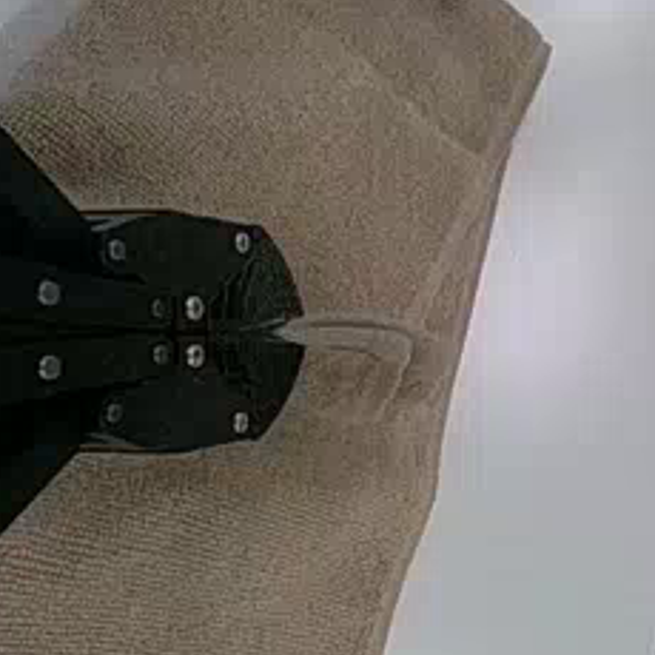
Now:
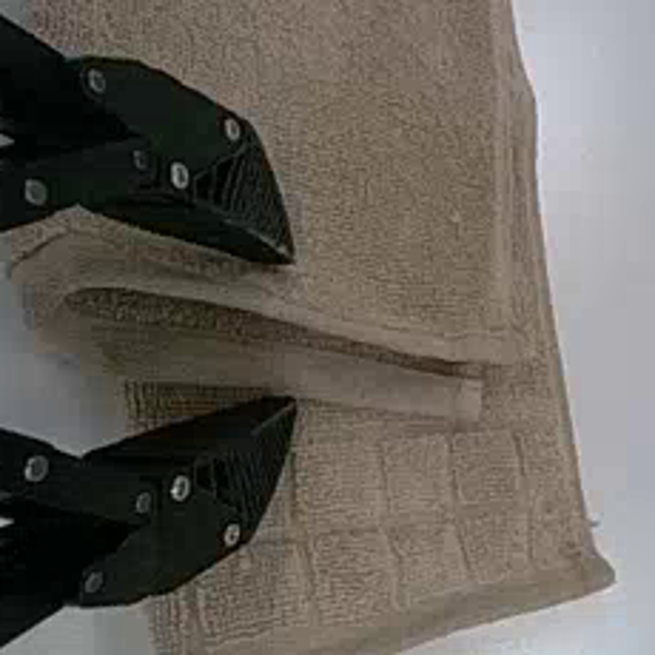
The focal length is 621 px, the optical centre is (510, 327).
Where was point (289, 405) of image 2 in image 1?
out of view
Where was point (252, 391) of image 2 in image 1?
out of view
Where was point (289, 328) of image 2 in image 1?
out of view
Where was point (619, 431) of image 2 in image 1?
out of view
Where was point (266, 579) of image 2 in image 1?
out of view
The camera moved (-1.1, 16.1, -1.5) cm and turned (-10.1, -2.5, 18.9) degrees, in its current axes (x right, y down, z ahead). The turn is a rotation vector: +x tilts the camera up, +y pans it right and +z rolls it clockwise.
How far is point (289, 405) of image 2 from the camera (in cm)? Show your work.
Match in image 1: out of view, so can't triangulate
Estimated depth: about 19.5 cm
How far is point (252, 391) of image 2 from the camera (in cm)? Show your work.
Match in image 1: out of view, so can't triangulate
Estimated depth: about 20.0 cm
